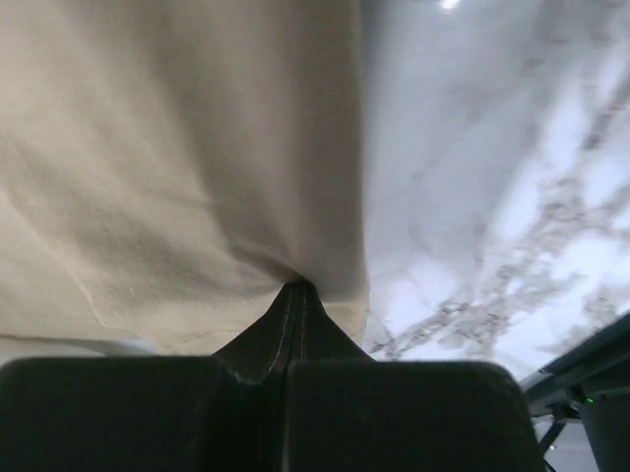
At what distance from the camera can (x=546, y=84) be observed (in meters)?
0.078

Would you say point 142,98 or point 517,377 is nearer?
point 142,98

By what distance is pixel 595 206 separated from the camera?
0.357 feet

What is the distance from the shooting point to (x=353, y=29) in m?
0.072

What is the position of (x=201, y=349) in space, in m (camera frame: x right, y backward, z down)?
(-0.059, -0.196, 0.056)

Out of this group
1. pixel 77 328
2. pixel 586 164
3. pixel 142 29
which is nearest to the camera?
pixel 142 29

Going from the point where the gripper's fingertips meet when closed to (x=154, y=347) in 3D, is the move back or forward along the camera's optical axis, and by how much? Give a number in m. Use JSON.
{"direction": "forward", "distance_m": 0.048}

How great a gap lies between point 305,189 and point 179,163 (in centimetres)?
3.5

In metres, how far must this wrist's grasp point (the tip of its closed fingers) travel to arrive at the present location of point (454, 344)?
0.099

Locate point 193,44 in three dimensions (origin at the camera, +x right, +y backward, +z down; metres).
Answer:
(-0.025, -0.078, -0.040)

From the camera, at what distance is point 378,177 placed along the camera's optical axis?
4.01 inches

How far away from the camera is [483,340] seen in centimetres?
19.4

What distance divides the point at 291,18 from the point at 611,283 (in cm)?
14.9

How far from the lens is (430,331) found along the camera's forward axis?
18.6 cm

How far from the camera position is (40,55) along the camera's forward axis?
0.261 ft

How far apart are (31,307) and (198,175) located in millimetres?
123

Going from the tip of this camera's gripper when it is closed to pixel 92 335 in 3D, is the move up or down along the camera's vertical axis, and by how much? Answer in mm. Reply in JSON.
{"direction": "down", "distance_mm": 29}

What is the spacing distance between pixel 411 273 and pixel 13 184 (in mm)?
130

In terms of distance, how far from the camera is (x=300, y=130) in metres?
0.093

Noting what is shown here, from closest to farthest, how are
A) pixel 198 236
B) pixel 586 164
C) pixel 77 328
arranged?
pixel 586 164
pixel 198 236
pixel 77 328

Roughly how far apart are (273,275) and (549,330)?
136mm

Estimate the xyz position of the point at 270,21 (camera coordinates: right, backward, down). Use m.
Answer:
(-0.009, -0.072, -0.042)

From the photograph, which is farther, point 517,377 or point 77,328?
point 517,377

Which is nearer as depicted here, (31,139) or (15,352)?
(31,139)

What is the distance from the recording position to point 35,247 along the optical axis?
135 mm

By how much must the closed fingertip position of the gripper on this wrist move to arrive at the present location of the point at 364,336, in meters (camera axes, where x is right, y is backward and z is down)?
(0.030, -0.044, 0.030)

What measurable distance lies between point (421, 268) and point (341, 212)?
4.3cm
